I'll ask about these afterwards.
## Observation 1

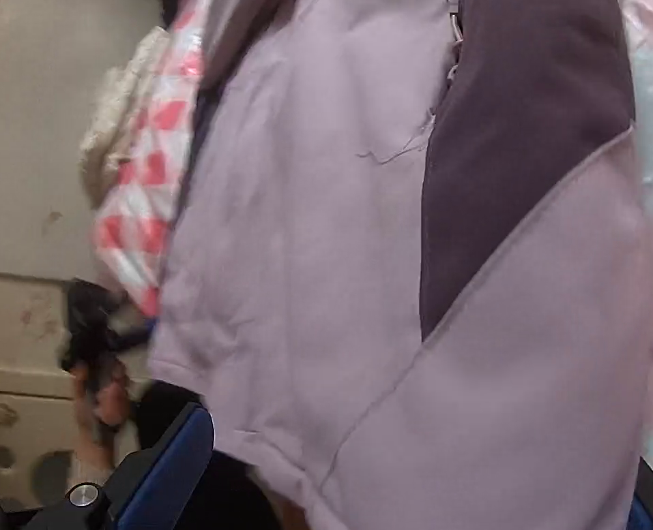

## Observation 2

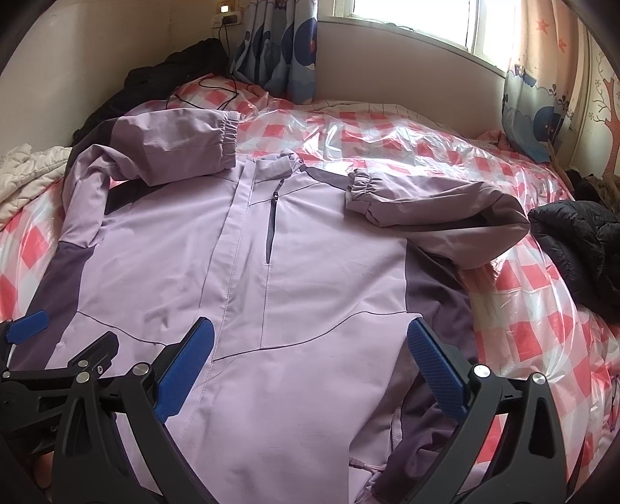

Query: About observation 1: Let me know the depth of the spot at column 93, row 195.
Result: 77.8cm
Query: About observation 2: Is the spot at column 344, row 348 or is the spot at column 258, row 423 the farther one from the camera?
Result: the spot at column 344, row 348
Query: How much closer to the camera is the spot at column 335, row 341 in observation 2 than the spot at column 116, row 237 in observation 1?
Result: 53.7cm
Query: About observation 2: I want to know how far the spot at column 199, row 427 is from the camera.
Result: 11.7cm
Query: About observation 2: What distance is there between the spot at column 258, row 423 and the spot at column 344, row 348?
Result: 8.1cm
